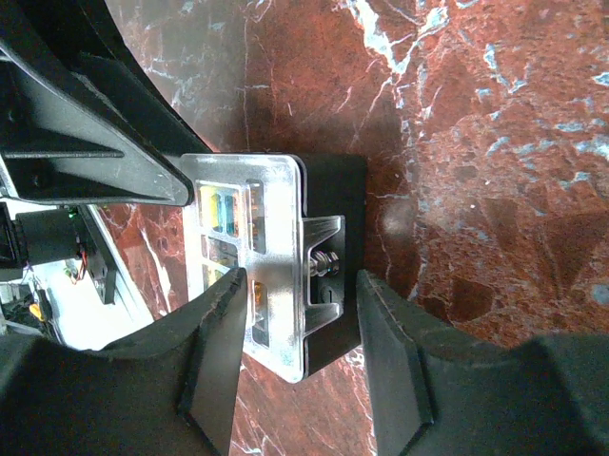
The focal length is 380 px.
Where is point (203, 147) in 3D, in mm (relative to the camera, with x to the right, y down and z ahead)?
(-53, -43, 190)

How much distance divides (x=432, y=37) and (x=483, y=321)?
91 mm

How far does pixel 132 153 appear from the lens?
0.158 meters

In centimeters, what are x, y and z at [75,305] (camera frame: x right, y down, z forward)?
(-37.6, 12.1, 60.1)

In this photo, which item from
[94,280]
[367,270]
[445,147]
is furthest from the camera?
[94,280]

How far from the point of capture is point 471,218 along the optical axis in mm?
117

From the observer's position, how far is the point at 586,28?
89mm

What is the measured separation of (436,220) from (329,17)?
0.088 metres

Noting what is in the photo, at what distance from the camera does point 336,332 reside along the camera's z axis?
142mm

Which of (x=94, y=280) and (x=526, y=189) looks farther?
(x=94, y=280)

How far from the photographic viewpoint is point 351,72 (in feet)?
0.458

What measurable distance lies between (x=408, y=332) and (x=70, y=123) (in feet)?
0.503

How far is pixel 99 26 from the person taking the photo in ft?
0.568

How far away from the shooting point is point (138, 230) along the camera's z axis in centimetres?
33.3

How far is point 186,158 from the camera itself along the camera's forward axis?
0.551ft

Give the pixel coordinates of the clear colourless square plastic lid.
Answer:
(238, 180)

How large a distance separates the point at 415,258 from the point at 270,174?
0.059m

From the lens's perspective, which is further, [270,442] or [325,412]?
[270,442]
